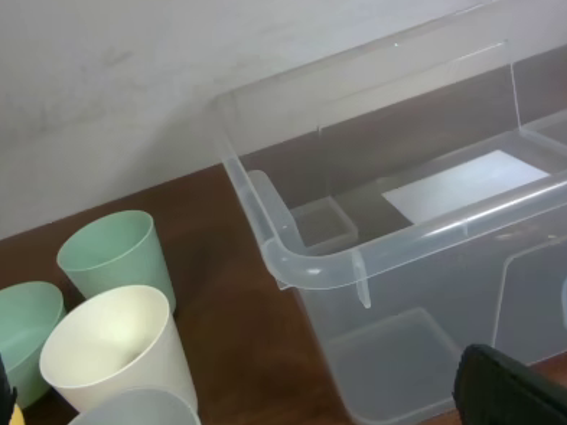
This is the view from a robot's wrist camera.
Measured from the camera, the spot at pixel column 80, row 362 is 27.2 cm away.
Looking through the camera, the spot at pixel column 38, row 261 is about 51.8 cm away.
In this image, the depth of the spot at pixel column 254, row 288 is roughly 39.1 cm.
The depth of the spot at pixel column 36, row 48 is 51.5 cm.
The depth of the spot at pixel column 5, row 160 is 55.7 cm.
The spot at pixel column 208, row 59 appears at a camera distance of 56.7 cm.
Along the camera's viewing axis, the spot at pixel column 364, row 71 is 42.1 cm out.
